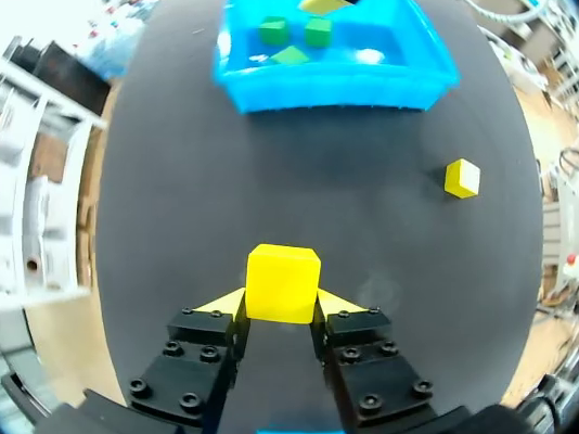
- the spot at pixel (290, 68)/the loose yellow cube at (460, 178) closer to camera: The spot at pixel (290, 68).
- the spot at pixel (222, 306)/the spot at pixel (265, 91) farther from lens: The spot at pixel (265, 91).
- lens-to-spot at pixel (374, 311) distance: 0.08 metres.
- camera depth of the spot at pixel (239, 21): 0.20 metres.
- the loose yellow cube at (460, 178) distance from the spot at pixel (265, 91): 0.21 metres.
